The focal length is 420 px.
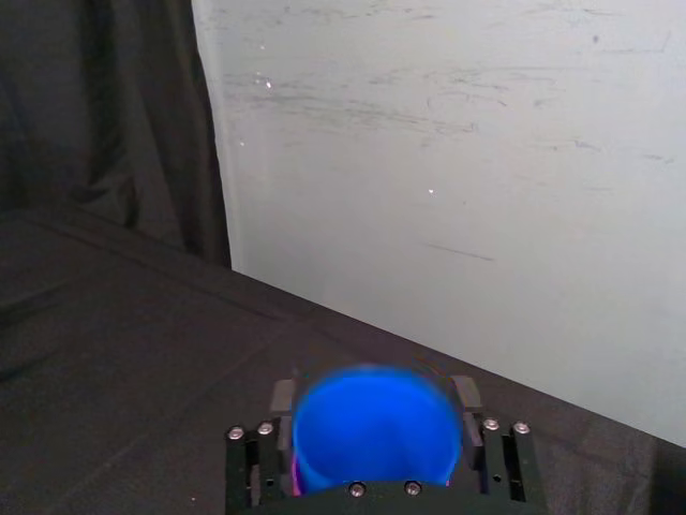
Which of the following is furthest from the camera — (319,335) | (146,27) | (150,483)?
(146,27)

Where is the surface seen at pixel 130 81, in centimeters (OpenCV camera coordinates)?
(-37.8, -32.0, 73.0)

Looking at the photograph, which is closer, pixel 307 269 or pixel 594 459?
pixel 594 459

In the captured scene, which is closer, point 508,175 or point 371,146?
point 508,175

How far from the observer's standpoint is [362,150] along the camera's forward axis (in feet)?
2.217

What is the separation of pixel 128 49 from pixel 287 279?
0.504 meters

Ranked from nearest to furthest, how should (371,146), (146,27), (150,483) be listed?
(150,483) < (371,146) < (146,27)

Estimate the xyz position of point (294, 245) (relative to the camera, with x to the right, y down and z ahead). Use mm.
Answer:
(-106, -38, 847)

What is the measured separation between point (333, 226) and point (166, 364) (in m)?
0.456

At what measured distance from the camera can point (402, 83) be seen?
23.49 inches

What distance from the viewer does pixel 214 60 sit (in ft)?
2.535

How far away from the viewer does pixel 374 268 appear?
756 millimetres

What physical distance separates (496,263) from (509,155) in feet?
0.519

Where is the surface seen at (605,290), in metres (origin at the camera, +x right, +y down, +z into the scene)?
(0.338, 0.034, 0.549)

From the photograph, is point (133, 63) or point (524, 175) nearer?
point (524, 175)

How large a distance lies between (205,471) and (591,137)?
0.524m

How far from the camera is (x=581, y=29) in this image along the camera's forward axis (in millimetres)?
462

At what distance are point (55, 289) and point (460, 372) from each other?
44.5cm

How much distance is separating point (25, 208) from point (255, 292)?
507 mm

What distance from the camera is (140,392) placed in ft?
1.093

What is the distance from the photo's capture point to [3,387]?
338mm

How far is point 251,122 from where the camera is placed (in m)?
0.785

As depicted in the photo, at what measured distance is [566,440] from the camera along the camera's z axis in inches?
11.46
